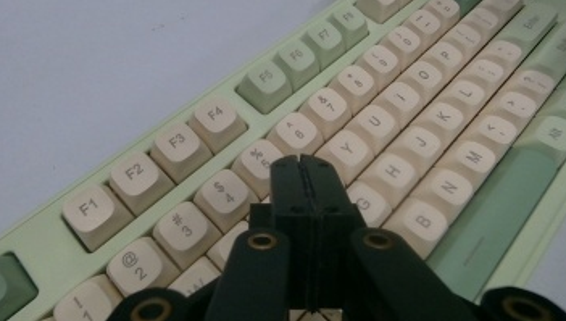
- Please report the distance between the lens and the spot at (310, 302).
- The depth is 7.9cm.
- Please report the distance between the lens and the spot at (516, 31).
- The depth is 18.4cm.
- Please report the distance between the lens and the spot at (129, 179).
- The depth is 12.0cm.
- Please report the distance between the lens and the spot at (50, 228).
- The depth is 11.8cm.
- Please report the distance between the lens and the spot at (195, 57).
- The depth is 20.9cm.
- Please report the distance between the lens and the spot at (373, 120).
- The depth is 14.8cm.
